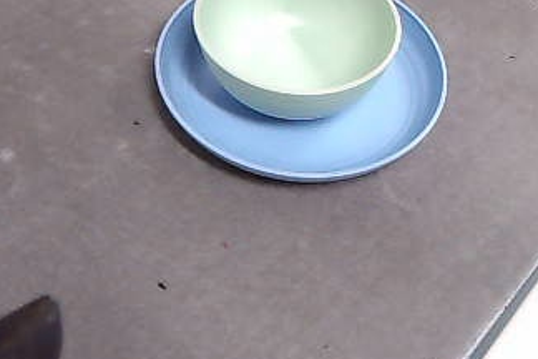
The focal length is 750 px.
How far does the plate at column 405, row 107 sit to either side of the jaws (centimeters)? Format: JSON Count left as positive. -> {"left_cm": -4.3}
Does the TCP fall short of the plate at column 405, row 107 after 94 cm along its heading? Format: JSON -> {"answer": false}
